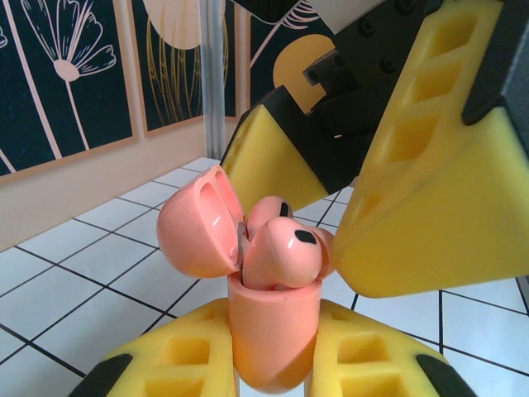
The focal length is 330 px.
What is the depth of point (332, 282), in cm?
44.8
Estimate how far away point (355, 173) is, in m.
0.177
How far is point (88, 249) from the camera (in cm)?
50.2
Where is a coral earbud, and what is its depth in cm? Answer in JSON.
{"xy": [283, 255], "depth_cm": 6.3}
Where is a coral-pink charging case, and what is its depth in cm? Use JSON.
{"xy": [201, 219], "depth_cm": 6.5}
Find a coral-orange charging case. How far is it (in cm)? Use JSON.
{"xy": [273, 322], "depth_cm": 6.5}
